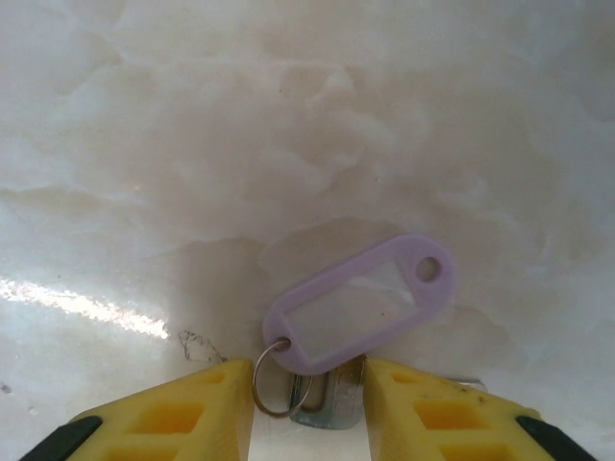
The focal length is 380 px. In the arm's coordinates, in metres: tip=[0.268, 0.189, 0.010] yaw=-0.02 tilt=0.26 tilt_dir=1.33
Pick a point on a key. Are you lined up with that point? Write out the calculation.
Key: at (326, 410)
Spot straight below the gripper: (309, 371)
Gap right in the image ≈ 0.004 m
Gap up in the image ≈ -0.012 m
Image right, in the arm's axes = (cos(yaw), sin(yaw)) = (cos(-0.02), sin(-0.02)) = (1.000, -0.020)
Image up, in the arm's axes = (-sin(yaw), cos(yaw)) = (0.020, 1.000)
Move = gap right × image right + gap up × image up = 0.004 × (1.000, -0.020) + (-0.012) × (0.020, 1.000) = (0.004, -0.012) m
New position = tip + move = (0.268, 0.189) + (0.004, -0.012) = (0.272, 0.177) m
Distance to move = √(0.004² + (-0.012)²) = 0.013 m
Lined up (within 0.02 m)? 0.013 < 0.02, so yes
